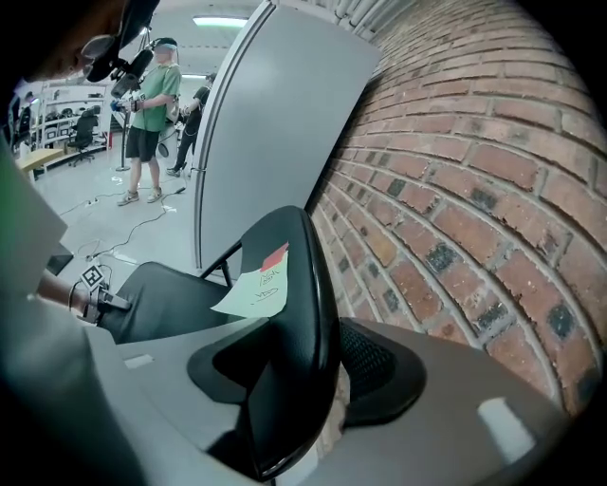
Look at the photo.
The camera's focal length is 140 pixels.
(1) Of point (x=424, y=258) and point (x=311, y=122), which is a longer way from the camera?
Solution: point (x=311, y=122)
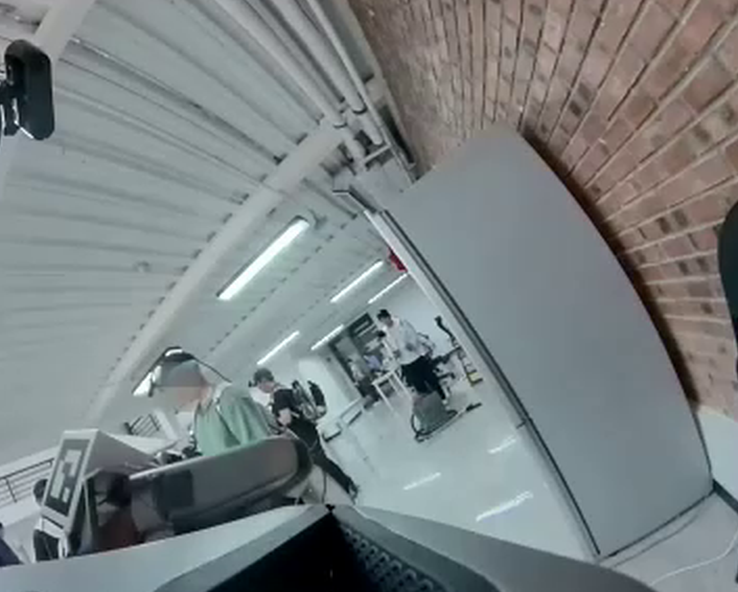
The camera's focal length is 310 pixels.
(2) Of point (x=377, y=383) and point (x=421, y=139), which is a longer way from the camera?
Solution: point (x=377, y=383)
